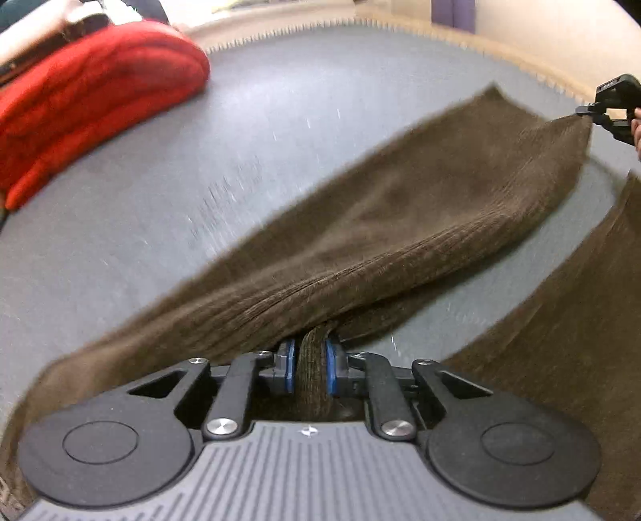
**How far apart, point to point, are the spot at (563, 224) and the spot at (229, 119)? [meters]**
0.481 metres

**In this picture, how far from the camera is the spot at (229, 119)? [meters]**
0.425 metres

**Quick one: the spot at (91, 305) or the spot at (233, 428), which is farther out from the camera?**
the spot at (91, 305)

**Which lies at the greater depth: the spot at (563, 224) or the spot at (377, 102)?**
the spot at (377, 102)

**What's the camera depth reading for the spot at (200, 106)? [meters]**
0.490 metres

